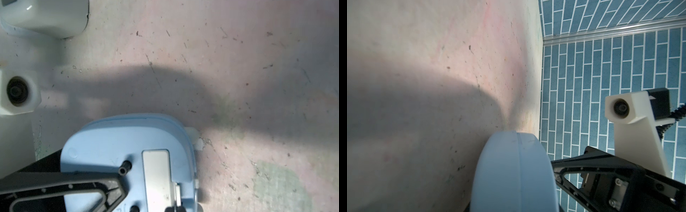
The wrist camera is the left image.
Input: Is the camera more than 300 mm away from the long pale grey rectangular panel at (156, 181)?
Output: nope
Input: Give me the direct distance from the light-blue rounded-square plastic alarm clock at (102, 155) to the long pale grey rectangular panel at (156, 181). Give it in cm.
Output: 3.9 cm
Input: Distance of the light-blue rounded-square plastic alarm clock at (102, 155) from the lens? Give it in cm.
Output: 12.1 cm
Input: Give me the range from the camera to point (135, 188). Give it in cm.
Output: 12.0 cm
